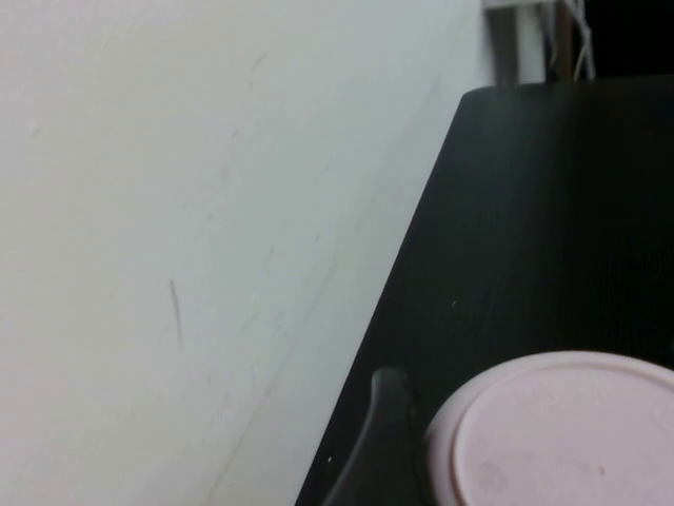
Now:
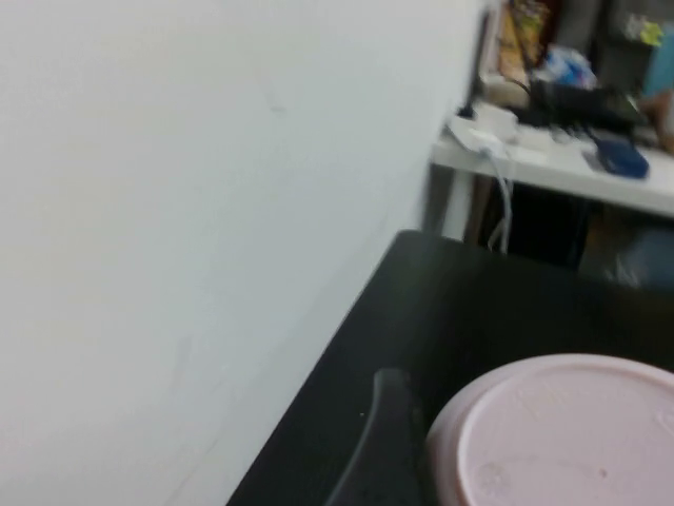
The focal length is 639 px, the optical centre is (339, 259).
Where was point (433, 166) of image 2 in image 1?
[487, 11]
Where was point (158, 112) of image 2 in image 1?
[7, 8]
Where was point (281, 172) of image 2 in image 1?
[253, 53]
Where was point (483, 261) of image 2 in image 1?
[574, 97]
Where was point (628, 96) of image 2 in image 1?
out of view
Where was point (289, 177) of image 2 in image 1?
[269, 57]
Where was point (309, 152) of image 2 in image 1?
[288, 20]
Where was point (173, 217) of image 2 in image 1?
[97, 138]
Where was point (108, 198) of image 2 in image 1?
out of view
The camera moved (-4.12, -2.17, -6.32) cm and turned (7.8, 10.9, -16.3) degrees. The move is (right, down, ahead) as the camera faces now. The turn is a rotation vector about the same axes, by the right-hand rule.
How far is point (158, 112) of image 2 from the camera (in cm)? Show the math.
Same point in image 1: (7, 8)
Lens distortion: small
Corrected for the turn = (7, 8) rotated by (-7.8, -10.9, 16.3) degrees = (-59, -23)
Shift in x = -59 - 158 = -217 px
Pixels from centre = -59 - 339 = -398 px
Depth = (focal length * move right - pixels from centre * move ahead) / shift = (639 * (-4.12) - (-398) * (-6.32)) / (-217) = (-2632.68 - 2515.36) / (-217) = -5148.04 / (-217) = 23.7 cm
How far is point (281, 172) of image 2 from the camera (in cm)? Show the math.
Same point in image 1: (253, 53)
Lens distortion: small
Corrected for the turn = (253, 53) rotated by (-7.8, -10.9, 16.3) degrees = (182, 106)
Shift in x = 182 - 281 = -99 px
Pixels from centre = 182 - 339 = -157 px
Depth = (focal length * move right - pixels from centre * move ahead) / shift = (639 * (-4.12) - (-157) * (-6.32)) / (-99) = (-2632.68 - 992.24) / (-99) = -3624.92 / (-99) = 36.6 cm
